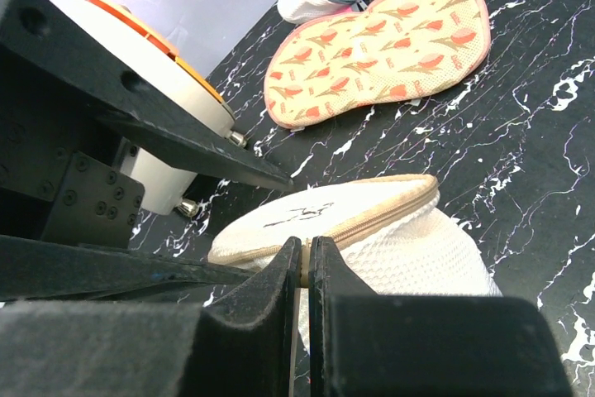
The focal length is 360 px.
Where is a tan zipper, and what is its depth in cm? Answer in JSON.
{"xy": [357, 227], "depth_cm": 16.4}
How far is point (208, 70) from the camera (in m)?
0.700
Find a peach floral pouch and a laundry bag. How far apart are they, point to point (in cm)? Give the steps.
Peach floral pouch: at (392, 53), depth ≈ 46.4 cm
Laundry bag: at (408, 251), depth ≈ 18.4 cm
Offset in the image plane ≈ 22.3 cm
Depth offset = 46.4 - 18.4 = 28.0 cm
Straight-line distance = sqrt(offset in the image plane^2 + depth offset^2) = sqrt(22.3^2 + 28.0^2) = 35.8 cm
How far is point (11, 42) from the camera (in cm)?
10.4
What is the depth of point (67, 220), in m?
0.140
